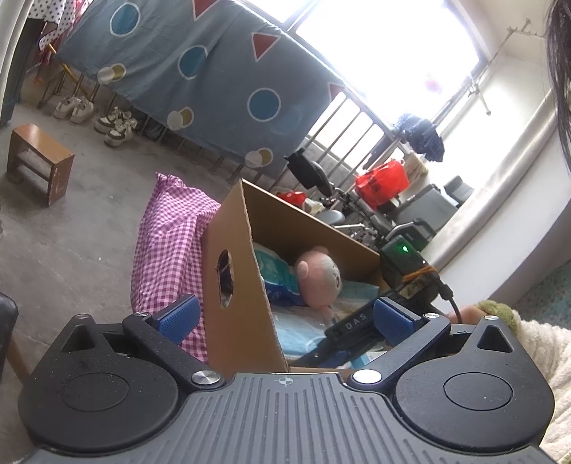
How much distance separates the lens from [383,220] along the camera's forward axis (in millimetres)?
1436

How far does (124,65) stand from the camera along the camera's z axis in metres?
1.154

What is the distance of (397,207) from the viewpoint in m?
1.781

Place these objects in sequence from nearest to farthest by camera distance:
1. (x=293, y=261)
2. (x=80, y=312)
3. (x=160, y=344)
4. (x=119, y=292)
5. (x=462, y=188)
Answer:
(x=160, y=344), (x=293, y=261), (x=80, y=312), (x=119, y=292), (x=462, y=188)

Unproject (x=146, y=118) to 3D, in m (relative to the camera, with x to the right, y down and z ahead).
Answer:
(-0.851, -0.697, 1.425)

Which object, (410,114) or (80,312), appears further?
(410,114)

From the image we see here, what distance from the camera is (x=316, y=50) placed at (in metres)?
1.516

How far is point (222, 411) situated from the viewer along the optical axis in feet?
0.159

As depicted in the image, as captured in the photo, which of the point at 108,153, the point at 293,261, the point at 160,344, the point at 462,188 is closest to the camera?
the point at 160,344

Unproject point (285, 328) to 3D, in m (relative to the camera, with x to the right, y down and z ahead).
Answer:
(0.000, 0.125, 0.343)

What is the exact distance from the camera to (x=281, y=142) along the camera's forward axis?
1689 mm

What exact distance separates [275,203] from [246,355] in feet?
0.804

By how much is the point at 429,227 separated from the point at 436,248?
17.1cm

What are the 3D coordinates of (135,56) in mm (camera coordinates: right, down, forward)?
(-854, -999, 1143)

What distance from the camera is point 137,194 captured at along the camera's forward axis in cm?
108.4

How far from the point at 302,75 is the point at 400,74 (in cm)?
87.8

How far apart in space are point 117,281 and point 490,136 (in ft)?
7.637

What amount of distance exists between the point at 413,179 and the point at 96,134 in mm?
2253

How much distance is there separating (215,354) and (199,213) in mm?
207

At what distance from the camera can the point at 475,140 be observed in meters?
1.643

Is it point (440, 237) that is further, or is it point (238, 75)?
point (238, 75)

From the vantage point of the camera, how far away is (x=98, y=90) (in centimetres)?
122.9

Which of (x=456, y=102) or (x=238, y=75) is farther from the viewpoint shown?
(x=456, y=102)
